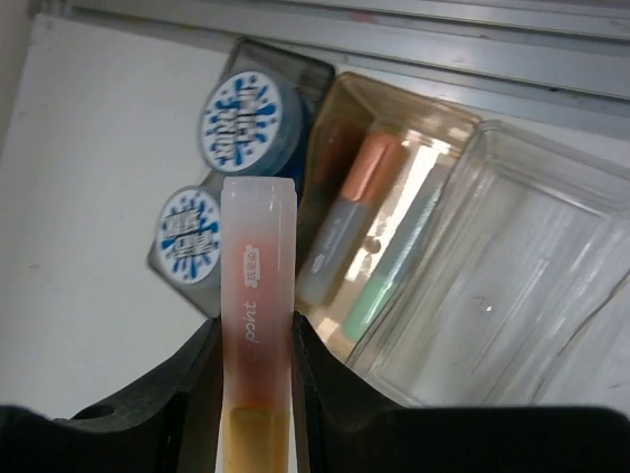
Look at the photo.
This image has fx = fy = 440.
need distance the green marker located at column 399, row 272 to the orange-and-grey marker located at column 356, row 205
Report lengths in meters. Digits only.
0.05
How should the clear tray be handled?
Grip its rim gently, since thin clear plastic can crack or flex if squeezed hard.
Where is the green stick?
in the amber tray
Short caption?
A black gripper holds a translucent tube above small trays on a white surface.
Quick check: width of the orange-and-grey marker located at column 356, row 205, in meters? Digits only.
0.03
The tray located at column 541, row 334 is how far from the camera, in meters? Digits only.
0.24
